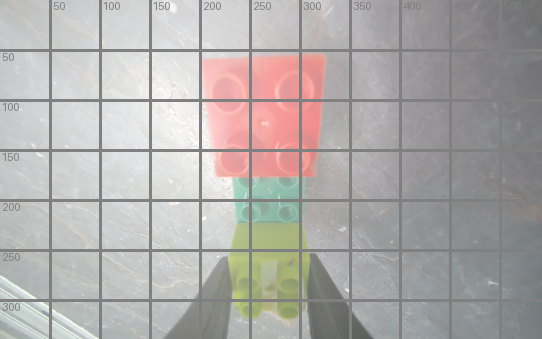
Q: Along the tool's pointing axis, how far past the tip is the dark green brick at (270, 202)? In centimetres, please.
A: 0.7cm
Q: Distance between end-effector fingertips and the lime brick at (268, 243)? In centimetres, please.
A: 2.3cm
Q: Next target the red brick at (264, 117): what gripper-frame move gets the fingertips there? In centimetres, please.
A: 0.1cm to the left / 7.5cm up / 1.0cm back
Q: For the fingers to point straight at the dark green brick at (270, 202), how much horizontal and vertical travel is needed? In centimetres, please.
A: 0.1cm to the right / 3.6cm up
